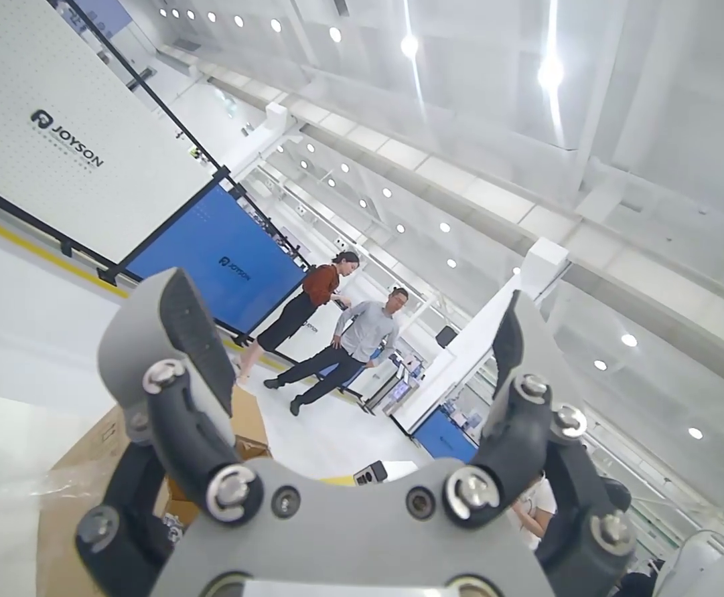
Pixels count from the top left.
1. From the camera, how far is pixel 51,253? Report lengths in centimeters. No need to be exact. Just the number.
184
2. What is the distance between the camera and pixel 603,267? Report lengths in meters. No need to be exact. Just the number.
5.04
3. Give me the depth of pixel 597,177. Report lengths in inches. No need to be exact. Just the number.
207
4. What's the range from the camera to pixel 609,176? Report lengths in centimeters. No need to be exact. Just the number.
510
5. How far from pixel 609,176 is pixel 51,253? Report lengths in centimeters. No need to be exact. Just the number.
708
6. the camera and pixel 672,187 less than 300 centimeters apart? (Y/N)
N
